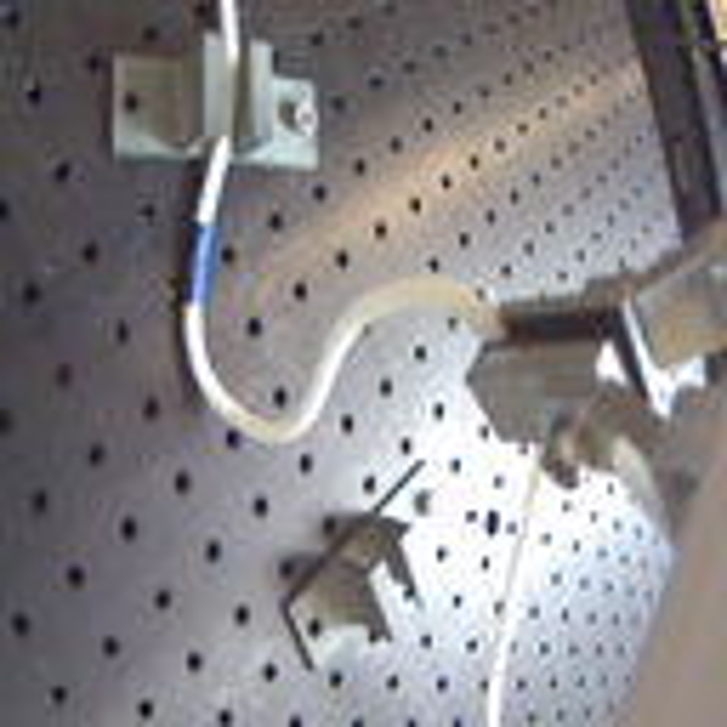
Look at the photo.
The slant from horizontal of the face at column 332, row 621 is 2 deg.
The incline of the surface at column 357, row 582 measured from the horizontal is 89 deg.
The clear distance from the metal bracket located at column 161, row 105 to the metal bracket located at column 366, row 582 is 0.118 metres.
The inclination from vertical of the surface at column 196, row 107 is 5 deg.
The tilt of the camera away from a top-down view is 36 deg.
